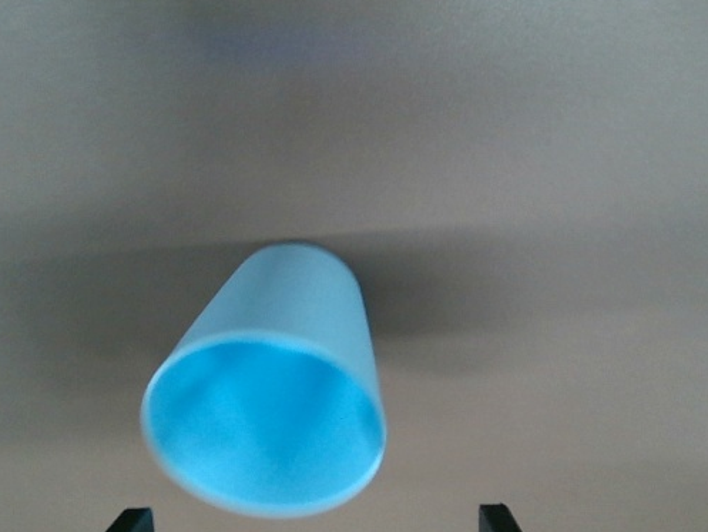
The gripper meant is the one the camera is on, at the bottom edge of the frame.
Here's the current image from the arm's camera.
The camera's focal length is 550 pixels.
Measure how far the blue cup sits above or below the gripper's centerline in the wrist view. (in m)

0.011 up

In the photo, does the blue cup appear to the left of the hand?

yes

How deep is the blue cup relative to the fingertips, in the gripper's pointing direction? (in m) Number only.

0.066

